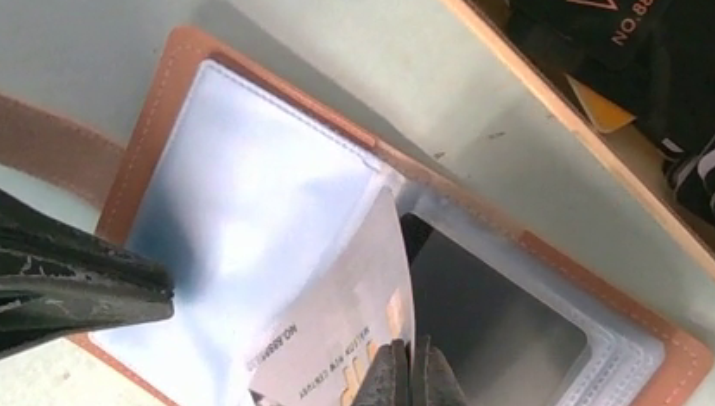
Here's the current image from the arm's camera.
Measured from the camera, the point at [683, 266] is 17.8 cm away.
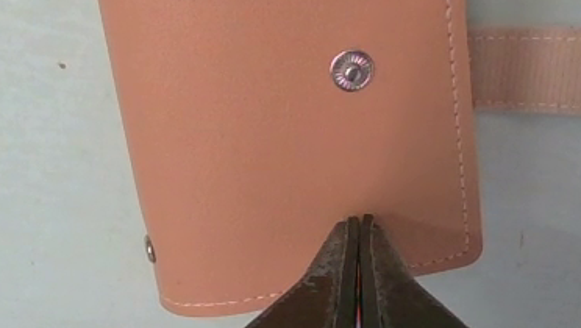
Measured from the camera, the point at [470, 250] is 15.1 cm away.
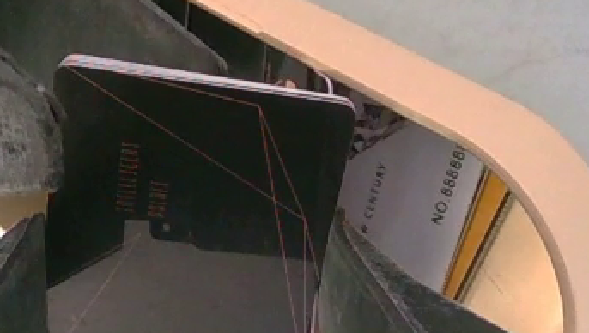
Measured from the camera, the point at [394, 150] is 17.4 cm away.
